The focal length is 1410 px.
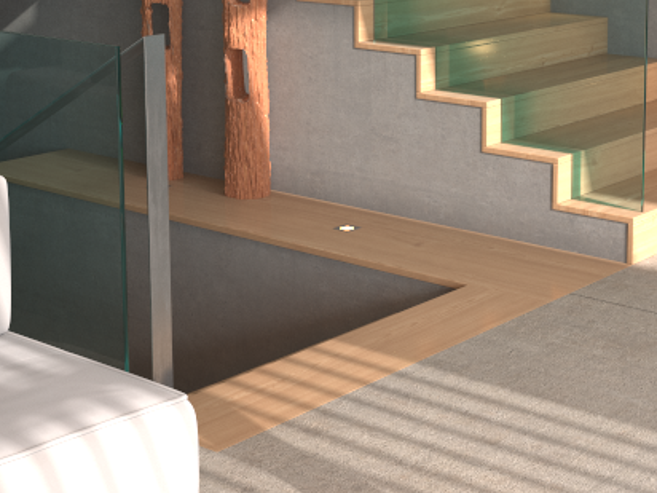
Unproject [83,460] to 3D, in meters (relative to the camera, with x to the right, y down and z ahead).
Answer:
(-0.45, 0.39, 2.75)

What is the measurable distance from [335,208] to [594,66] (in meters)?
1.34

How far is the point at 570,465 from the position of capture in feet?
11.4

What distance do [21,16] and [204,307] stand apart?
2213 mm

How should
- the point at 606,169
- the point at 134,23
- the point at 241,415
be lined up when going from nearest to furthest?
1. the point at 241,415
2. the point at 606,169
3. the point at 134,23

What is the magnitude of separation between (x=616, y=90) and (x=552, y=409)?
5.34 ft

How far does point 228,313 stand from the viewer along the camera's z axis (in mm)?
5711

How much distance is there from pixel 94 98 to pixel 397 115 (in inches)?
86.3

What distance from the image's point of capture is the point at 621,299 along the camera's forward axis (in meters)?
4.66

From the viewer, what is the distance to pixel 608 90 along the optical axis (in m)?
5.03

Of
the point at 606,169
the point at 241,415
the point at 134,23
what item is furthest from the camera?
the point at 134,23

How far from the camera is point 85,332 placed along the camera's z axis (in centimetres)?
383

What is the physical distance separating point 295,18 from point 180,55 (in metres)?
0.67

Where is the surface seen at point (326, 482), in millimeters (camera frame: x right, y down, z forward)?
(-1, 544, 3410)

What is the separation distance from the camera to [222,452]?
3590 millimetres

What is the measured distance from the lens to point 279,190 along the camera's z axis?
616 centimetres

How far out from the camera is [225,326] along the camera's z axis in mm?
5740

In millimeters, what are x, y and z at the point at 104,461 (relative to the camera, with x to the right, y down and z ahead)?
(-420, 399, 2786)

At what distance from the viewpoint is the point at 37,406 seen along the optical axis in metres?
2.85

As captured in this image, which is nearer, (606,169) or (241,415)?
(241,415)

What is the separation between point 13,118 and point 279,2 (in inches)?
89.1
